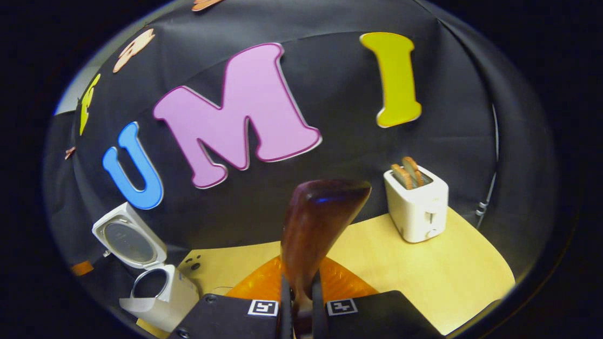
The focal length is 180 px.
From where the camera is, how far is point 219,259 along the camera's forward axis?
566 mm

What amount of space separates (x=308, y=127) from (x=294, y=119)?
38mm

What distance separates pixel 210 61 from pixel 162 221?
0.64 metres

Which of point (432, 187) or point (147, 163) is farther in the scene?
point (147, 163)

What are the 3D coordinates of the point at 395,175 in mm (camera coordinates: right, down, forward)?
(271, 17, 449)

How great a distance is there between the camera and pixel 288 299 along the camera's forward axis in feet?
0.22

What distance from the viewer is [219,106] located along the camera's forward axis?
0.34 meters

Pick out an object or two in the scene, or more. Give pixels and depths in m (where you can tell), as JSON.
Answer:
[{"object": "dark wooden spoon", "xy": [321, 218], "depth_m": 0.065}, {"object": "rice cooker", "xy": [161, 293]}, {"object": "white toaster", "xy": [415, 207], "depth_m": 0.316}, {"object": "yellow table", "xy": [434, 282]}]

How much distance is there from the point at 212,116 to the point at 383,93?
0.41 m

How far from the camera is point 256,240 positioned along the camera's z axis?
575mm

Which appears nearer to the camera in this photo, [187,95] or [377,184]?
[187,95]

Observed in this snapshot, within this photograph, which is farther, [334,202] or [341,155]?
[341,155]

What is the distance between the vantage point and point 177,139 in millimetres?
354

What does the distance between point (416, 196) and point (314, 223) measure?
36.3 centimetres

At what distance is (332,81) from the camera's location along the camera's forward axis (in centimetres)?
33.9

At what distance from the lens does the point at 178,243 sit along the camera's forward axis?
1.891 feet

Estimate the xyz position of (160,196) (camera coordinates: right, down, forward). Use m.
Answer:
(-0.458, 0.092, 0.417)

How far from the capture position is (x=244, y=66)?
303 mm
